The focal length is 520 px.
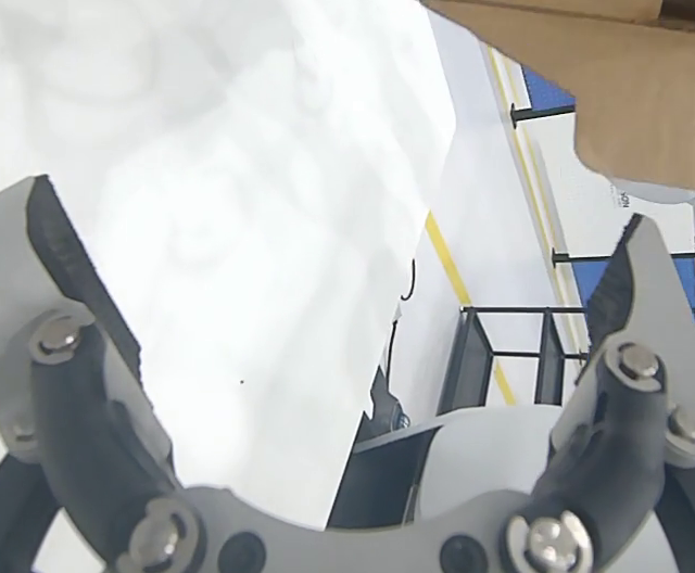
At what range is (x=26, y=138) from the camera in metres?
0.22

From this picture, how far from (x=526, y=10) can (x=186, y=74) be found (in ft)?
0.82

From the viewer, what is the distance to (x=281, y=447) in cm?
40.2

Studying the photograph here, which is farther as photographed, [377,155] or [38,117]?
[377,155]

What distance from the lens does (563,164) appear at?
11.710 feet

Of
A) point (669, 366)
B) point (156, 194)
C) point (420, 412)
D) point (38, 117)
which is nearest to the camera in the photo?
point (669, 366)

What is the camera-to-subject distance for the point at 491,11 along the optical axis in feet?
0.36

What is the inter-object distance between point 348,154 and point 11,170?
0.31 meters

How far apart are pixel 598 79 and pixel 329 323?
37.1 cm

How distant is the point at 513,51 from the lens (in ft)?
0.36

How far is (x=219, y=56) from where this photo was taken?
328mm

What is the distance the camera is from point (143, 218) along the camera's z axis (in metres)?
0.28

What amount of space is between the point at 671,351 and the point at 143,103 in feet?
0.91

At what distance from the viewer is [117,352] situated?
0.09m

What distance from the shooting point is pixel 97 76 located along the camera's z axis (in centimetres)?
25.2

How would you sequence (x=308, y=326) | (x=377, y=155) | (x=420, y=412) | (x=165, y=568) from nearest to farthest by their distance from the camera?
(x=165, y=568)
(x=308, y=326)
(x=377, y=155)
(x=420, y=412)

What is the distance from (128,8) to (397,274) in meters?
0.40

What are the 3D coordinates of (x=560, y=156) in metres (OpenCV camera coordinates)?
(1.513, -0.904, 3.545)

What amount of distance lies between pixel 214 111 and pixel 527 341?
298.3cm

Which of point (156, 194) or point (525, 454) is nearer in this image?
point (156, 194)

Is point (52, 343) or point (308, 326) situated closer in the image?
point (52, 343)

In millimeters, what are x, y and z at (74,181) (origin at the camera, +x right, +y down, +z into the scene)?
(-132, -50, 245)

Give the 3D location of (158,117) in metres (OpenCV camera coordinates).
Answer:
(-0.109, -0.096, 0.288)
